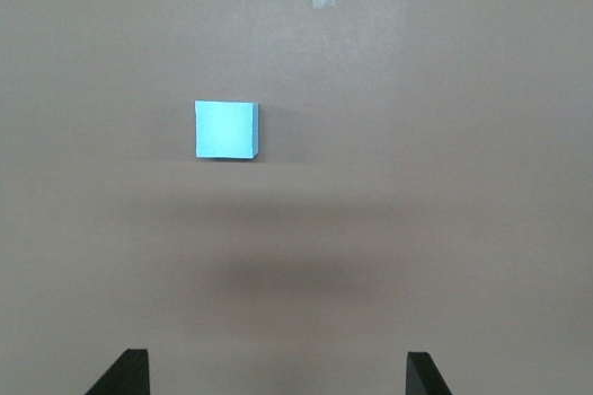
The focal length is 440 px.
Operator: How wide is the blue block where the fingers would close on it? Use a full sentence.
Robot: The blue block is roughly 6.7 cm across.
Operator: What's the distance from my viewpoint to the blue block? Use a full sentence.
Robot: The image puts the blue block at a depth of 48.3 cm.
